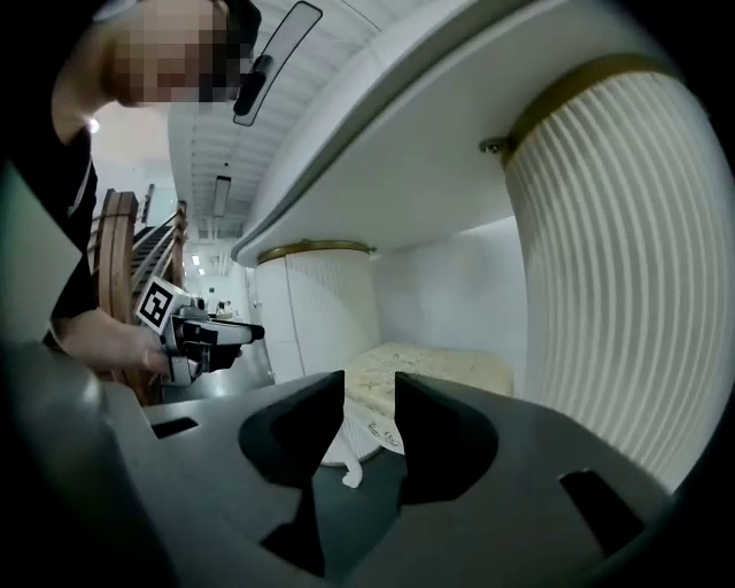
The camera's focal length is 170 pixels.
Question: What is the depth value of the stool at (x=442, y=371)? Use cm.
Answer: The depth is 34.0 cm.

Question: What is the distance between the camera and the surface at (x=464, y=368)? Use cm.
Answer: The camera is 33.8 cm from the surface at (x=464, y=368).

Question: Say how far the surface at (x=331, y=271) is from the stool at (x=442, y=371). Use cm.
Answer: Roughly 36.8 cm in a straight line.

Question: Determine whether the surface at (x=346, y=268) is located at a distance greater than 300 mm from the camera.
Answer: Yes.

